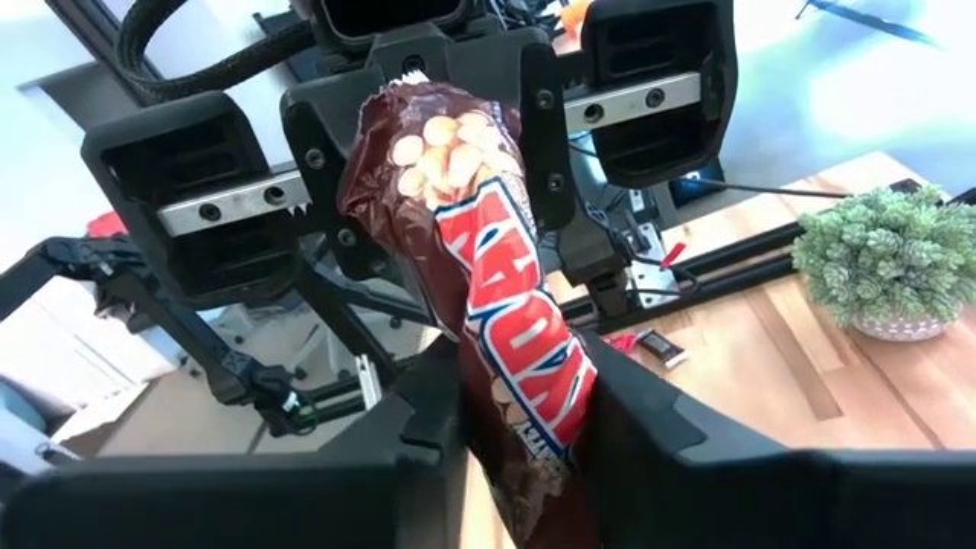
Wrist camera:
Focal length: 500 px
1. The red candy bag seen at (435, 195): left or right of the hand?
Left.
2. How much higher or lower than the tool line is the red candy bag seen at (435, 195), as seen by the wrist camera in centimeters?
3.7 cm up.
